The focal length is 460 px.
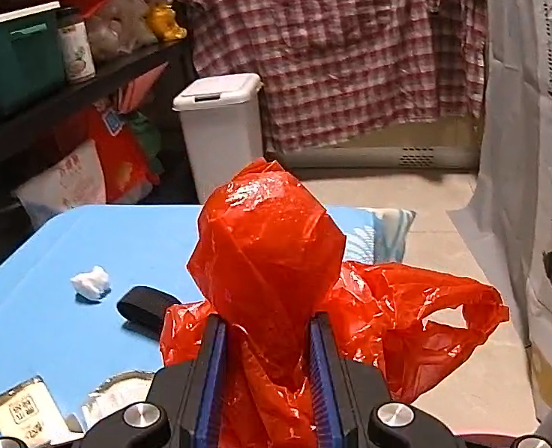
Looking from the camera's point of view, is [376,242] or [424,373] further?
[376,242]

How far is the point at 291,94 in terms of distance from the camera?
1236 mm

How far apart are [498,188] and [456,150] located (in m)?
0.369

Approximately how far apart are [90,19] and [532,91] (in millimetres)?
866

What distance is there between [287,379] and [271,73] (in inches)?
46.94

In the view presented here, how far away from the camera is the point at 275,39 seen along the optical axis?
3.843 feet

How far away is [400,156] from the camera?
4.437 ft

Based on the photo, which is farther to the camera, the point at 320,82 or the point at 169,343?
the point at 320,82

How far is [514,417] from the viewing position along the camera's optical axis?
0.599 m

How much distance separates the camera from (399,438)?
6.9 centimetres

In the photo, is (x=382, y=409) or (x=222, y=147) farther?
(x=222, y=147)

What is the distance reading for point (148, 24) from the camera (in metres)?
1.156

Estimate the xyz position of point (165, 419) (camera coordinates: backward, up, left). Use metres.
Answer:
(-0.074, -0.035, 0.019)

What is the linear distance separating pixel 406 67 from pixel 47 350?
3.532ft

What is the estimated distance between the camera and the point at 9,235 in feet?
2.264

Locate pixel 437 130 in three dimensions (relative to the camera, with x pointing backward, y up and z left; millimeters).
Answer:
(-1259, 269, -468)

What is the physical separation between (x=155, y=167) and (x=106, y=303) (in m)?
0.845

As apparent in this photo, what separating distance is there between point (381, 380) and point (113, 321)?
393 millimetres

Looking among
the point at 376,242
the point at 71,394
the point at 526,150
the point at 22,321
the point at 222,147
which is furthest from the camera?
the point at 222,147

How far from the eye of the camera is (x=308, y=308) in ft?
0.390

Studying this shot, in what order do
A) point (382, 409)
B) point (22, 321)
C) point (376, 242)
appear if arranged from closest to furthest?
point (382, 409), point (22, 321), point (376, 242)

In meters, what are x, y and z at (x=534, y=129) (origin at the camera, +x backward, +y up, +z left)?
(-0.641, 0.148, -0.412)

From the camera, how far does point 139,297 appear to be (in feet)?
1.332
